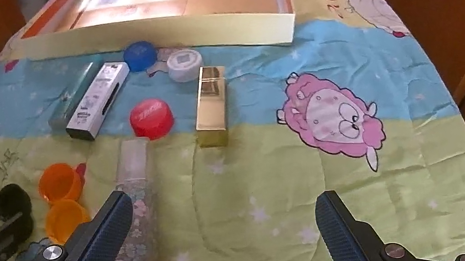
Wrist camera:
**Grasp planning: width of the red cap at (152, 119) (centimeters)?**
2.9

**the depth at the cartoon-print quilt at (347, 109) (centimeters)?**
19.3

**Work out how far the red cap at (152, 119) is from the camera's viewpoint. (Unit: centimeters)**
18.3

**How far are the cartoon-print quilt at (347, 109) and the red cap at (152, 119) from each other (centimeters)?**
14.0

